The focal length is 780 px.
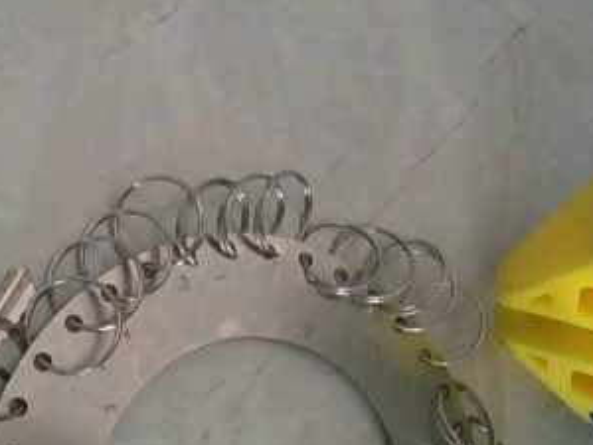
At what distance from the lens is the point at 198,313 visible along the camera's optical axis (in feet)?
0.639

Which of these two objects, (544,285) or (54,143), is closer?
(54,143)

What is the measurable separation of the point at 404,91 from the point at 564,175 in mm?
65

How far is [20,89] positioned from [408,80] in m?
0.118

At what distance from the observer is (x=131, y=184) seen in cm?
19.2

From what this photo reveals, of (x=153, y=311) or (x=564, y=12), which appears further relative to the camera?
(x=564, y=12)

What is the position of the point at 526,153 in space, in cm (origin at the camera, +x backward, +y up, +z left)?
(-26.4, 2.2, -7.2)

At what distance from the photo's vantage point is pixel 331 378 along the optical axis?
211 millimetres

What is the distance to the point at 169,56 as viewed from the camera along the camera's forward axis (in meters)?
0.205

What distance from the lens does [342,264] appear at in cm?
22.0

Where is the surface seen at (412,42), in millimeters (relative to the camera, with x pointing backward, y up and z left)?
(-249, 55, -34)

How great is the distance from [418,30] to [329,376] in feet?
0.365

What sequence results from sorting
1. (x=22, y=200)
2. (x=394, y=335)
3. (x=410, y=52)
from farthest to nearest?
(x=410, y=52), (x=394, y=335), (x=22, y=200)

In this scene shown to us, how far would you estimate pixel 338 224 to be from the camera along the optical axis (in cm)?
22.2

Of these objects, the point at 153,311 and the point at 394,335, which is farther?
the point at 394,335

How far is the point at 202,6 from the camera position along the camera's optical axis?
21.4 centimetres

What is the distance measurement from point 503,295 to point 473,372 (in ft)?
0.089

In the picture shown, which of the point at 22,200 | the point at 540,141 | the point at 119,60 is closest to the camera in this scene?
the point at 22,200

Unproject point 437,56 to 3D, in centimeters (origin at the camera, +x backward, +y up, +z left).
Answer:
(-25.3, 5.1, -4.2)

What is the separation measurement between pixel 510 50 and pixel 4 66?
165 millimetres

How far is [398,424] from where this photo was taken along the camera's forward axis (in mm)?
217

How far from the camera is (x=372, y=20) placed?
24.3 centimetres
